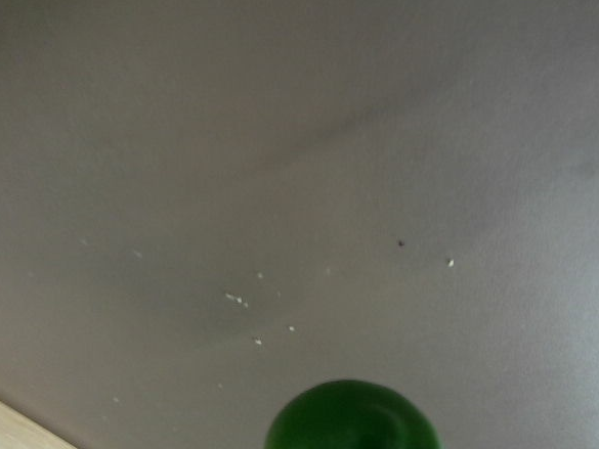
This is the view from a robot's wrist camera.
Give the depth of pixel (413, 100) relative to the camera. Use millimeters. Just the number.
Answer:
161
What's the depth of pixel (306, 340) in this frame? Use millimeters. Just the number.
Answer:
247
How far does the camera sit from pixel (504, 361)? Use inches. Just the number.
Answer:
9.9
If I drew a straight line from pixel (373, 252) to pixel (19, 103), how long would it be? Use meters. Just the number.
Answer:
0.147
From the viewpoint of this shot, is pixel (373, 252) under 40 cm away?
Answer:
Yes.
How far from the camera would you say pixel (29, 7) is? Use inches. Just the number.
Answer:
5.8
